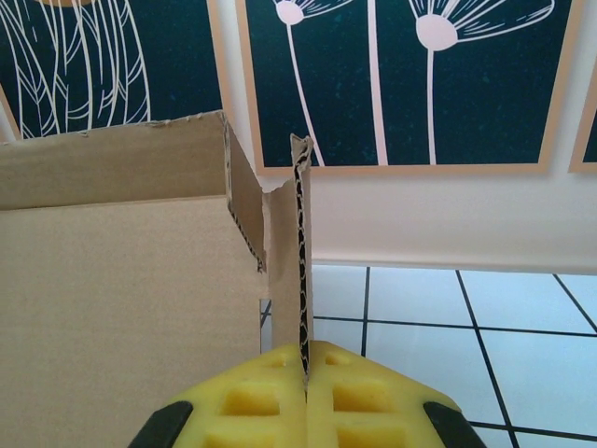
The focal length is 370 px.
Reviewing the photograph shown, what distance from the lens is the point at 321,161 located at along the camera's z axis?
1.443ft

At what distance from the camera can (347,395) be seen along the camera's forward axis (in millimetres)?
69

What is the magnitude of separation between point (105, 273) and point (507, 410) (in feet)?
0.901

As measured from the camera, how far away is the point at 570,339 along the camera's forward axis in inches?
12.29

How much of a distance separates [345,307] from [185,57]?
13.05 inches

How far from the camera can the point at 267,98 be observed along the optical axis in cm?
42.1

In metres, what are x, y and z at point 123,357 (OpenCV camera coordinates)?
(-0.072, 0.053, 0.150)

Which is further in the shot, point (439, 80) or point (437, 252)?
point (437, 252)

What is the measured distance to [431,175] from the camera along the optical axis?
421 millimetres

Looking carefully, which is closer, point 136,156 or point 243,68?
point 136,156

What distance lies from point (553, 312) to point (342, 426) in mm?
373

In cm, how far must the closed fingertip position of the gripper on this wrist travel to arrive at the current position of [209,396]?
3.3

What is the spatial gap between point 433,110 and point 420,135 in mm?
29

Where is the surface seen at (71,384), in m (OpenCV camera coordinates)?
(-0.095, 0.065, 0.152)

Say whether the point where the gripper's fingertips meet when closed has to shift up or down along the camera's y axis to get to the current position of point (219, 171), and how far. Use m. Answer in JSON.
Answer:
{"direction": "up", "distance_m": 0.058}

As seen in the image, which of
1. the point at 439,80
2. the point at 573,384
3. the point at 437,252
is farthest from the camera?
the point at 437,252

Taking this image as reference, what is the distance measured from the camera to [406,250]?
46.1 cm

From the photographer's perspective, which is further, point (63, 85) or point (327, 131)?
point (63, 85)

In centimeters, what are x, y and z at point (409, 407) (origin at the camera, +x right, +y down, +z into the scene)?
(1.9, 3.0, 6.1)

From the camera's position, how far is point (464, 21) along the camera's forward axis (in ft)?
1.158

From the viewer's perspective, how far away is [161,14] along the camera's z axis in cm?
40.5

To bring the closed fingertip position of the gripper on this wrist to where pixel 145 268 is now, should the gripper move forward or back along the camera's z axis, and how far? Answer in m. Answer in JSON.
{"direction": "forward", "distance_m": 0.062}

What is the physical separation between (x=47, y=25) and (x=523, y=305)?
2.017ft

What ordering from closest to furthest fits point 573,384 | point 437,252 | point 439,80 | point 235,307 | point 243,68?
1. point 235,307
2. point 573,384
3. point 439,80
4. point 243,68
5. point 437,252

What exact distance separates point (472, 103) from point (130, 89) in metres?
0.396

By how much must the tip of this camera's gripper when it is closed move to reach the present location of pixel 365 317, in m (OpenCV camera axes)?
(0.063, 0.053, 0.265)

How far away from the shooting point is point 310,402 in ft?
0.208
